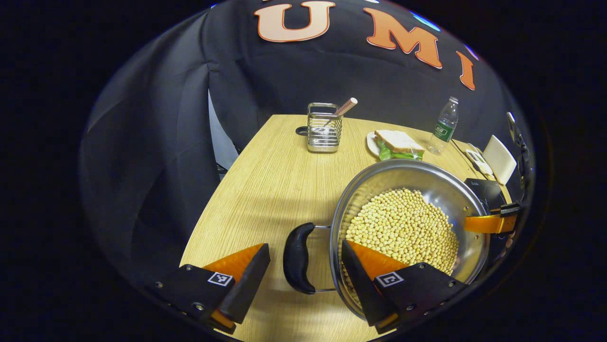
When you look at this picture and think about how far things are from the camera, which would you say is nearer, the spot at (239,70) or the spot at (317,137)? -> The spot at (317,137).
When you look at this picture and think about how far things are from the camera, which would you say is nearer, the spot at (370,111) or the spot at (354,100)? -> The spot at (354,100).
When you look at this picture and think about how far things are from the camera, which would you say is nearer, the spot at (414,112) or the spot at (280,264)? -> The spot at (280,264).
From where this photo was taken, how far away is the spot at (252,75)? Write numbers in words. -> Fifty-one centimetres.
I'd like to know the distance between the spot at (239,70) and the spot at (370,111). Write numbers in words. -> Sixty-two centimetres.
